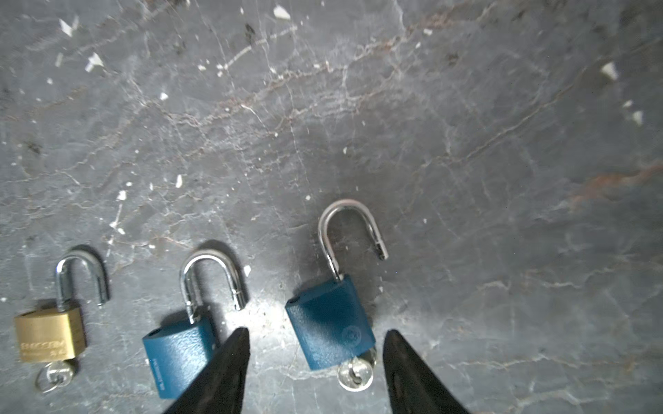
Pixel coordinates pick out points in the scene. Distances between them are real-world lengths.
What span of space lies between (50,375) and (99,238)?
3.55 inches

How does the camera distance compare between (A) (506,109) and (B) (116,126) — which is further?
(B) (116,126)

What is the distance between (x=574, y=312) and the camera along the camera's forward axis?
0.118m

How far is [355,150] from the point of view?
4.82 inches

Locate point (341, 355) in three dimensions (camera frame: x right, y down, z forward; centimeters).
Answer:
(1.2, 7.0, 11.7)

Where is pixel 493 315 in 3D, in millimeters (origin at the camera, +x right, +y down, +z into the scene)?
(93, 54, 122)

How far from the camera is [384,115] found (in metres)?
0.120

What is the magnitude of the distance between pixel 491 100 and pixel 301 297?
0.439 ft

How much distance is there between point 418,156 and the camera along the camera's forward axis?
120 millimetres

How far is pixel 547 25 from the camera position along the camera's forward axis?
11.0 centimetres

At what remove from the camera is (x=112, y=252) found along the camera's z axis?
14.1cm

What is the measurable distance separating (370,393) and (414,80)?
0.161 metres

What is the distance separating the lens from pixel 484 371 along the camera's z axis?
0.124 m

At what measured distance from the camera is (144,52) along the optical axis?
130mm

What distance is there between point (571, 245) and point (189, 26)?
22.5cm

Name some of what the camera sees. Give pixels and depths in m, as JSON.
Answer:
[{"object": "end blue padlock", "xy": [330, 323], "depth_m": 0.117}, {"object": "key", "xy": [355, 374], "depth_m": 0.126}]
